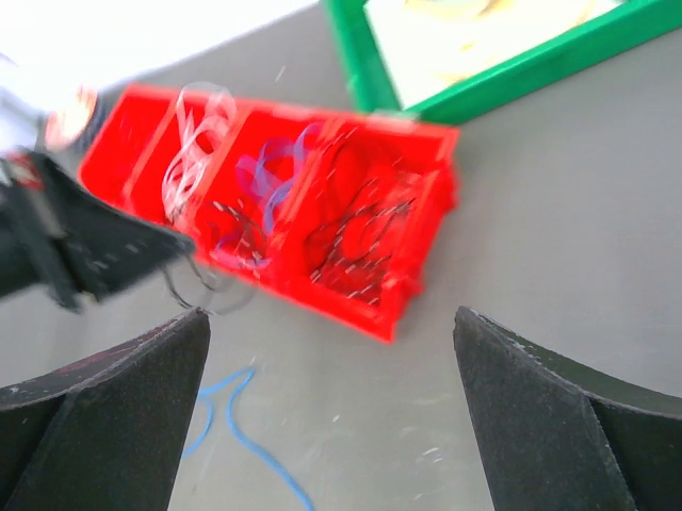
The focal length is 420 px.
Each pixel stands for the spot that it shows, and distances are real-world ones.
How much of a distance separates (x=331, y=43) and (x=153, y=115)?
0.871 ft

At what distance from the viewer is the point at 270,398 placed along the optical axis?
0.42 metres

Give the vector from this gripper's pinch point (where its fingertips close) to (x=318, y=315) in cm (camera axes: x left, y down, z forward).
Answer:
(2.0, 3.8, 27.8)

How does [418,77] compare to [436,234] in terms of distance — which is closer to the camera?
[436,234]

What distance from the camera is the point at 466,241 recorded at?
0.39 m

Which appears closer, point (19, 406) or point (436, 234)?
point (19, 406)

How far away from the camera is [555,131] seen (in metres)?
0.39

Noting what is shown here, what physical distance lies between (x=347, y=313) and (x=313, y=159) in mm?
149

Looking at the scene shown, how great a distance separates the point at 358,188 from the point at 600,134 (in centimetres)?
23.1

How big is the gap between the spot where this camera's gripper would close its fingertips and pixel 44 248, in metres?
0.19

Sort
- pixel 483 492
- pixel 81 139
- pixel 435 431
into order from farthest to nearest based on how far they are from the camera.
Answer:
1. pixel 81 139
2. pixel 435 431
3. pixel 483 492

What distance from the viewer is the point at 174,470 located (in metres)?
0.12

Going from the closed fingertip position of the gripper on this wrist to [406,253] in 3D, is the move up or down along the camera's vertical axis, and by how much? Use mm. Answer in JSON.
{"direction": "up", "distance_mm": 24}

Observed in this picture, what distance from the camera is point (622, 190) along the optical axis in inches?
13.73

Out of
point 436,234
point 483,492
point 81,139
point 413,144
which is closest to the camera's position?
point 483,492

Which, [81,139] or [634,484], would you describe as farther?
[81,139]

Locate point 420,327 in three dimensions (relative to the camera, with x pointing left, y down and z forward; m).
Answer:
(-0.072, 0.062, 0.380)

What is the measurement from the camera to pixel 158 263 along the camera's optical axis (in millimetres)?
301

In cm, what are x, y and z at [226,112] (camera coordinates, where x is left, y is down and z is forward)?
(13.1, -16.8, 47.7)

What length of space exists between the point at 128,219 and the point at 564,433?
0.941 feet

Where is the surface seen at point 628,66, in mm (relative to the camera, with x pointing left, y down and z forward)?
(-267, -179, 383)

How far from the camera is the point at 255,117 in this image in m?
0.46

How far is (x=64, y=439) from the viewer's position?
0.227 ft

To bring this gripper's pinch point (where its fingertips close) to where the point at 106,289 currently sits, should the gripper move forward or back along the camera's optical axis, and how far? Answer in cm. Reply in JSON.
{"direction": "forward", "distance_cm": 11.6}

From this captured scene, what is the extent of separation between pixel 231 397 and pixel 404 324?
19.7 cm

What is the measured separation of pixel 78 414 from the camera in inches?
2.87

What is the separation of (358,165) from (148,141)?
0.37 metres
